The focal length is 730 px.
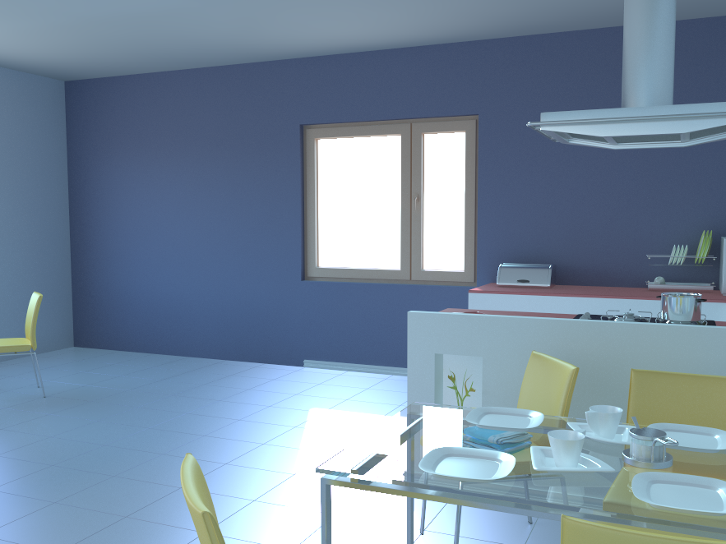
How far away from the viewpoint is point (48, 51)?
565 centimetres

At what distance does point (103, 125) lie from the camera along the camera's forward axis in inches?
264

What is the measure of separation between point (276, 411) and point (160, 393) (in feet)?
3.30

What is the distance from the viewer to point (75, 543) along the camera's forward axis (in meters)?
2.74

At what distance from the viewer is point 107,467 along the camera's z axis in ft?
11.7

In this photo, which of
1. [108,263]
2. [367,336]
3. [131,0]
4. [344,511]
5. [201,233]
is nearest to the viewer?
[344,511]

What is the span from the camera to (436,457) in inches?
73.0

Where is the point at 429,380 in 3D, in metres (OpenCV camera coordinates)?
(0.30, 0.48, 3.23)

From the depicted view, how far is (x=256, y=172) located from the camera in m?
6.08

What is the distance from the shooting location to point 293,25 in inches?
192

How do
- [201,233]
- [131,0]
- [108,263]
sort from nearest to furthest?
[131,0] < [201,233] < [108,263]

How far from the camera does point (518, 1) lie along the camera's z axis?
4.32 m

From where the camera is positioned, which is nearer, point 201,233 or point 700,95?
point 700,95

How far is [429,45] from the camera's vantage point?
5405 mm

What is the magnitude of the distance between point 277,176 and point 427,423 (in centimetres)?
408

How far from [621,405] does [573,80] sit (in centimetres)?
283

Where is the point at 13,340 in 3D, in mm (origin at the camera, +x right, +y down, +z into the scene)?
(-2437, 480, 5121)

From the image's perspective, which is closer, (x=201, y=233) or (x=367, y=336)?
(x=367, y=336)

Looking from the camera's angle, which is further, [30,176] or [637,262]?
[30,176]

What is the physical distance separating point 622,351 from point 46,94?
5.76 m

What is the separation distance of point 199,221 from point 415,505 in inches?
154

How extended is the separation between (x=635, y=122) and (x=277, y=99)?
367cm

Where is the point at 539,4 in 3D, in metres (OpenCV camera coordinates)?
(1.06, -1.61, 4.38)
